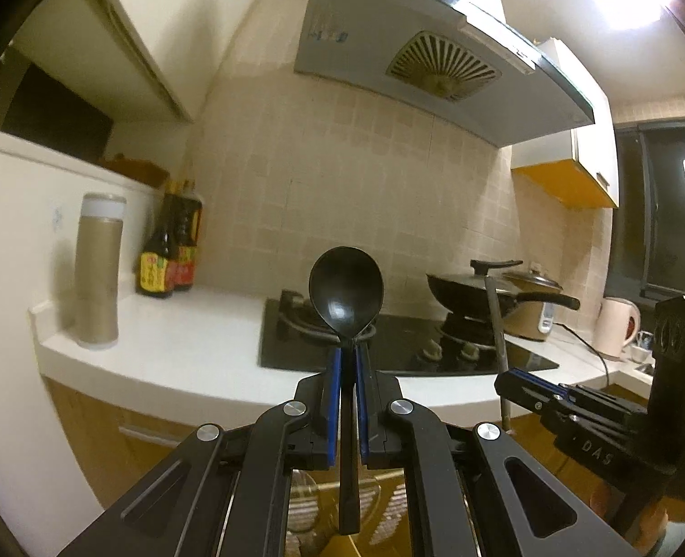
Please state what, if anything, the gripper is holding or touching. A black ladle-like spoon
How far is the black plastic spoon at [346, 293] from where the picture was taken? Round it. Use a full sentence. The distance between the camera and the black plastic spoon at [346, 293] comes out to 5 in.
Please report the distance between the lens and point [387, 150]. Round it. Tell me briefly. Measured from the camera, point [387, 150] is 34 in away.
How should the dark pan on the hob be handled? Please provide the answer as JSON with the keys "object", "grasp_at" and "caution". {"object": "dark pan", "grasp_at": "the long side handle", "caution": "Treat the pan as potentially hot, keep it level, and ensure that the lid does not slide off."}
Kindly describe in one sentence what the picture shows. The picture shows a kitchen with a white counter, a black gas hob bearing a dark pan, a range hood above, and dark bottles to the left, while a gripper in the foreground holds a black spoon upright.
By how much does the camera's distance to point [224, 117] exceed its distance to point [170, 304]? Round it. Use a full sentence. Point [224, 117] sits deeper in the scene than point [170, 304], by 8 in.
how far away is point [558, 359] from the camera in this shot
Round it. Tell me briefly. The camera sees point [558, 359] at a depth of 24 in.
